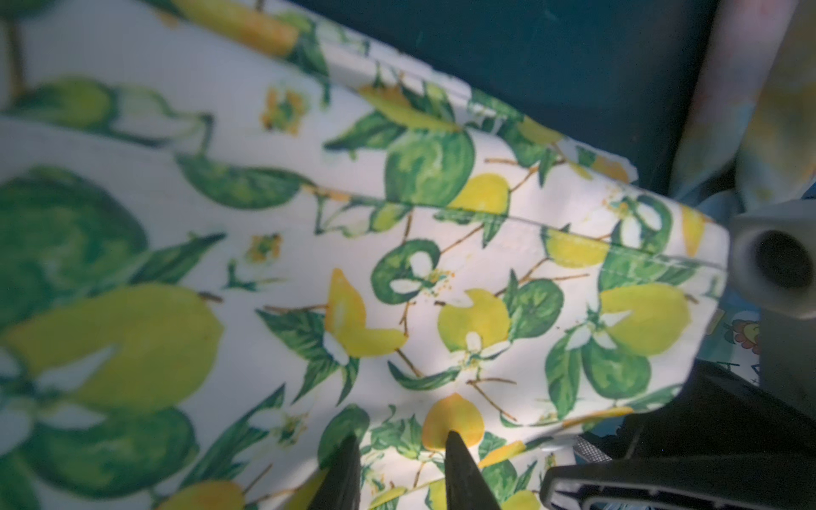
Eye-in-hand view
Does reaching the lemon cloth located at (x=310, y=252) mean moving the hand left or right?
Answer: left
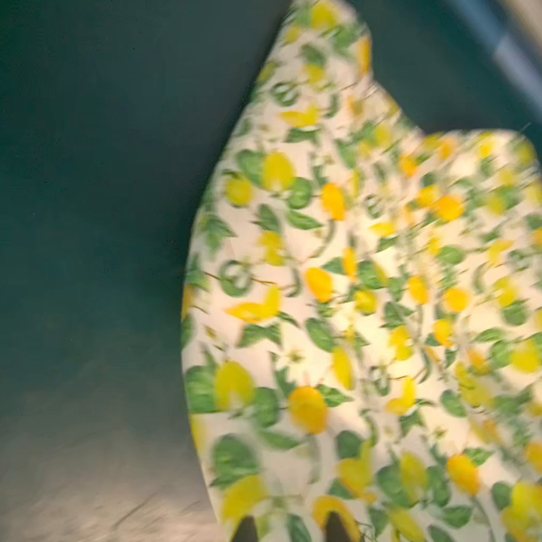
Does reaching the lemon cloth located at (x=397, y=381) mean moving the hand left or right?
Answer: right
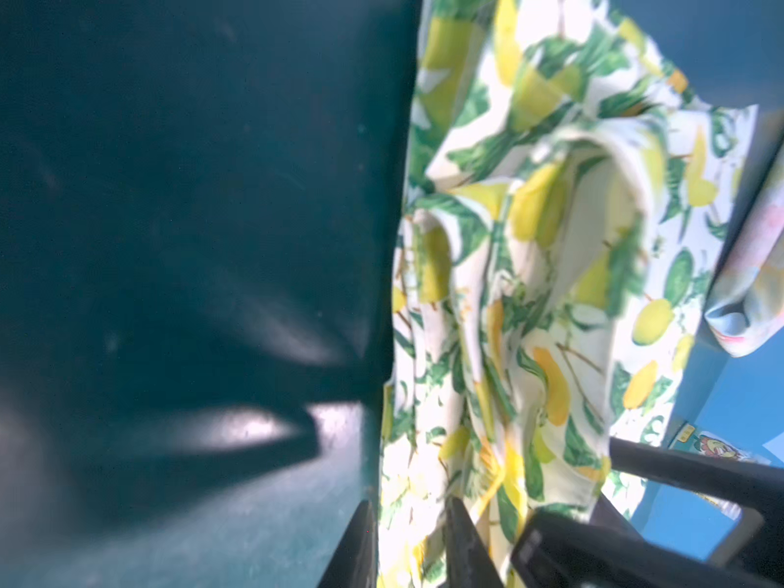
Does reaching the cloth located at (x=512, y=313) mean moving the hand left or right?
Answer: right
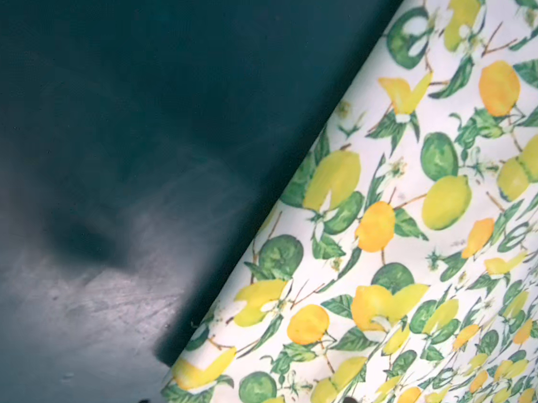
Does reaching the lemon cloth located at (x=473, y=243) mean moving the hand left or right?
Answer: right
